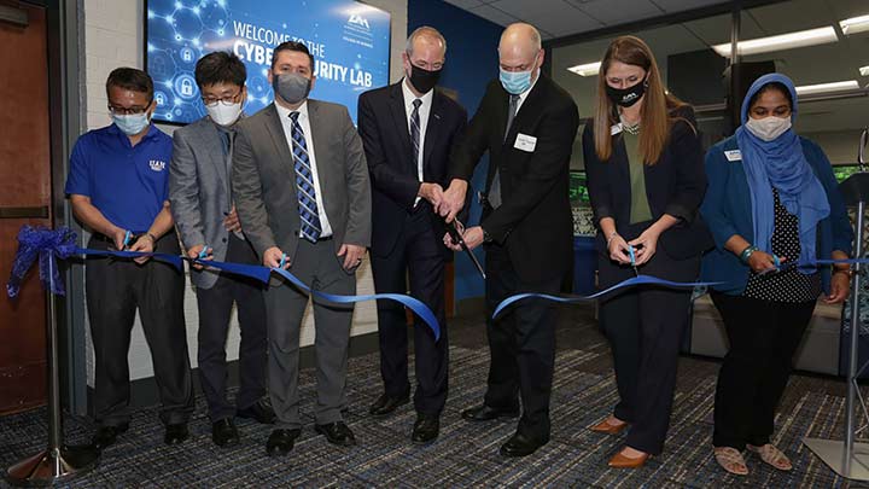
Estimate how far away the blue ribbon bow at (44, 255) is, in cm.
204.5
